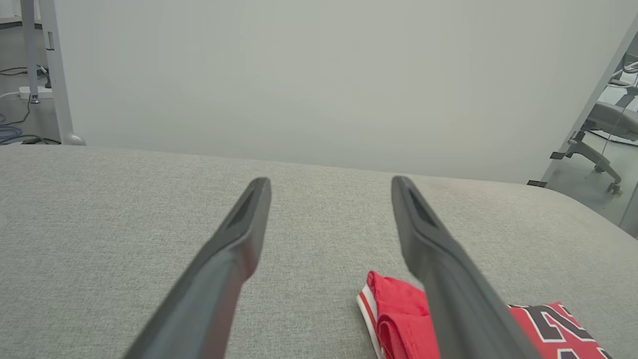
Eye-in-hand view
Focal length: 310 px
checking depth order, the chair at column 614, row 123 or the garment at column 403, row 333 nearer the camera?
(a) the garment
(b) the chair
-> a
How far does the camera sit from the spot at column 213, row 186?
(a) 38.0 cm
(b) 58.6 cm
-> a
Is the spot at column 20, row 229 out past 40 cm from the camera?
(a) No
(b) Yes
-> a
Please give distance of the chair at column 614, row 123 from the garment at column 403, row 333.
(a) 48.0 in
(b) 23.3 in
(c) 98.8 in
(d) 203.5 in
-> c
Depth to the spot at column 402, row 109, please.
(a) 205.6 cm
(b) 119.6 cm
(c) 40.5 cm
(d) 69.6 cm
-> d
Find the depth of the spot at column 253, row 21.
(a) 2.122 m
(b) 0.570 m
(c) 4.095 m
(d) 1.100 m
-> b
